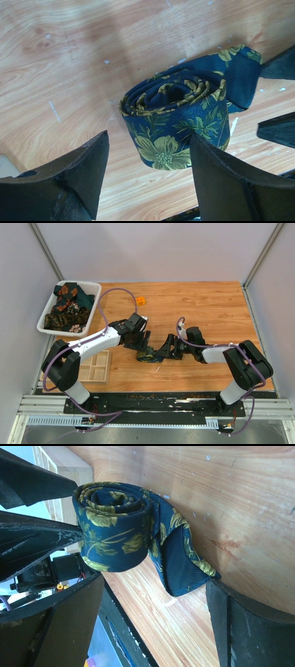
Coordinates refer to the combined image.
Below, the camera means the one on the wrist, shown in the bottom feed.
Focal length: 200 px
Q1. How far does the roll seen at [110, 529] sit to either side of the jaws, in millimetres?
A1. 31 mm left

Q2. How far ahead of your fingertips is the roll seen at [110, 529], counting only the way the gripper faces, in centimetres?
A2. About 2.5 cm

